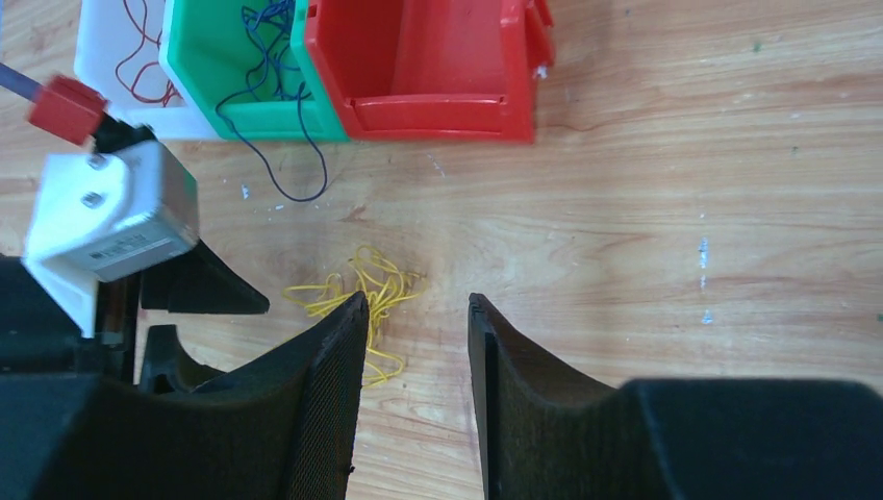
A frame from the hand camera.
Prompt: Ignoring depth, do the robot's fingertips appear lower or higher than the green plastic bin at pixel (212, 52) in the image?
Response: lower

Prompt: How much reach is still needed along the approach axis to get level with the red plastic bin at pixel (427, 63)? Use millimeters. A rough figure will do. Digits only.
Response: 204

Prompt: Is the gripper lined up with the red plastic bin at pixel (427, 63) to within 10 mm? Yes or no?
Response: no

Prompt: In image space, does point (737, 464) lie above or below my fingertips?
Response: below

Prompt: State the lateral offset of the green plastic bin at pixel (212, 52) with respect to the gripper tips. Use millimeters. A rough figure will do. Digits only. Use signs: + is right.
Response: -154

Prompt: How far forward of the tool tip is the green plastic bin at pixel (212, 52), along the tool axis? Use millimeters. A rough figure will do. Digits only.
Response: 226

